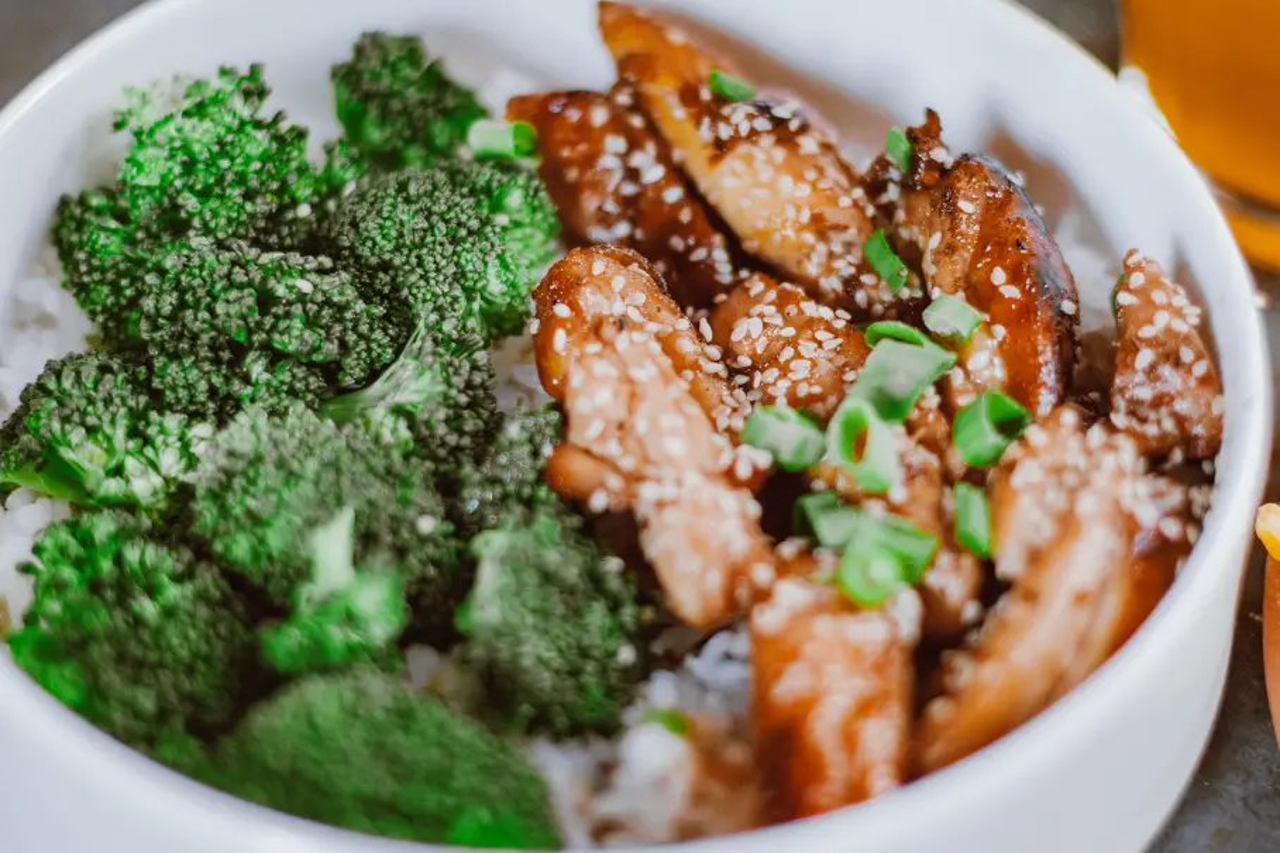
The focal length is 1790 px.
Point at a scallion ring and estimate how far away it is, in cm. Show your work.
Pixel: (864, 446)
Edge pixels: (843, 402), (887, 491)
Apparent span = √((887 - 843)² + (491 - 402)²) = 99 px
Real span ≈ 1.4 cm
Distance = focal length × real span / apparent span = 1790 × 1.4 / 99 = 25.3 cm
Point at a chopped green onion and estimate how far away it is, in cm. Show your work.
Pixel: (900, 375)
Edge pixels: (862, 398), (946, 350)
Apparent span = √((946 - 862)² + (398 - 350)²) = 97 px
Real span ≈ 1.4 cm
Distance = focal length × real span / apparent span = 1790 × 1.4 / 97 = 25.8 cm
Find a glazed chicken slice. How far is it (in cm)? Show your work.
Pixel: (647, 440)
Edge pixels: (557, 265), (735, 612)
Apparent span = √((735 - 557)² + (612 - 265)²) = 390 px
Real span ≈ 5.4 cm
Distance = focal length × real span / apparent span = 1790 × 5.4 / 390 = 24.8 cm
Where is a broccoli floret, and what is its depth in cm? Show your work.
Pixel: (385, 764)
Edge pixels: (227, 736), (549, 807)
Apparent span = √((549 - 227)² + (807 - 736)²) = 330 px
Real span ≈ 4.0 cm
Distance = focal length × real span / apparent span = 1790 × 4.0 / 330 = 21.7 cm
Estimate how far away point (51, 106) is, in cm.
28.2
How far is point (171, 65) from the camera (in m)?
0.297
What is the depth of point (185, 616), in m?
0.234
